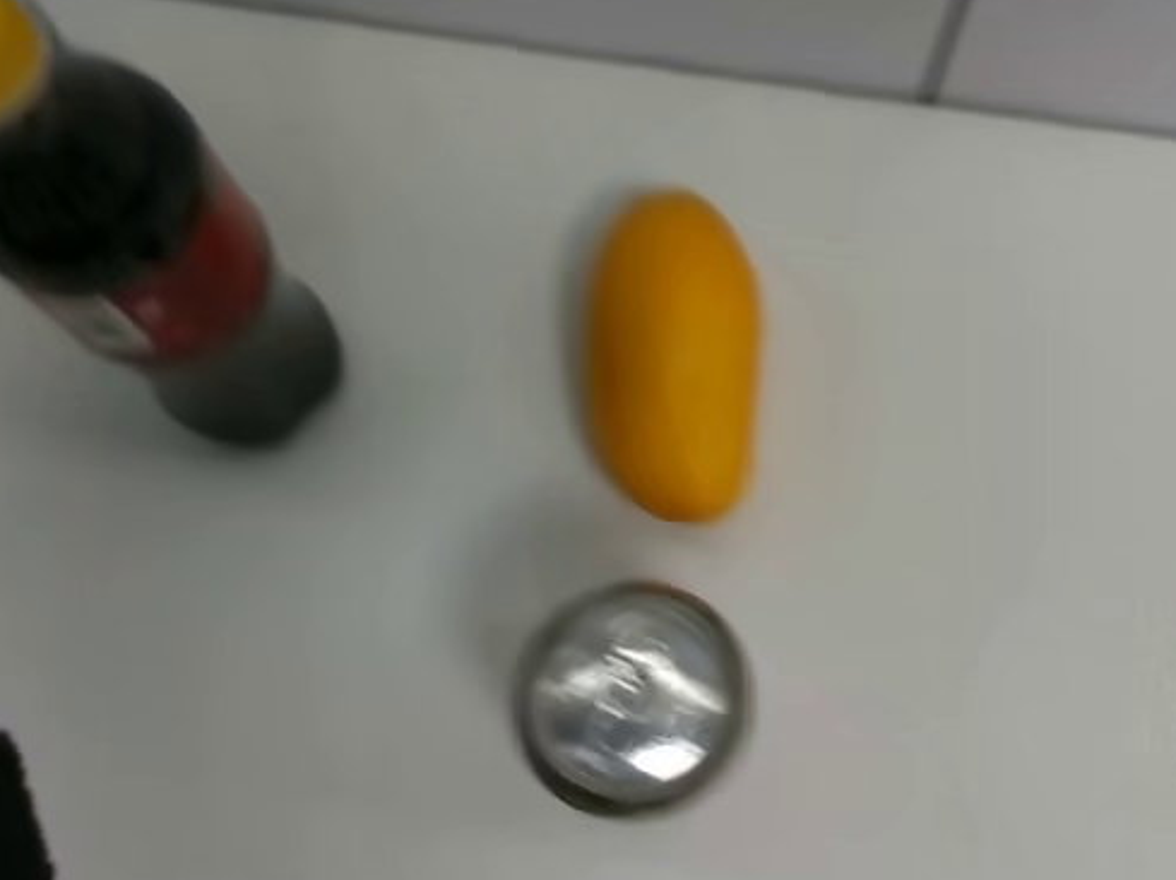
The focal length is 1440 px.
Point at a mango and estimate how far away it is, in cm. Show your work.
Location: (672, 349)
Endpoints: (583, 355), (761, 355)
Apparent span = 761 - 583 = 178 px
Physical span ≈ 6.2 cm
Distance = focal length * physical span / apparent span = 1440 * 6.2 / 178 = 50.2 cm
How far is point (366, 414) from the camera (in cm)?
51.2
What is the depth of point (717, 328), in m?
0.49
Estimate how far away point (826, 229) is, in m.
0.54
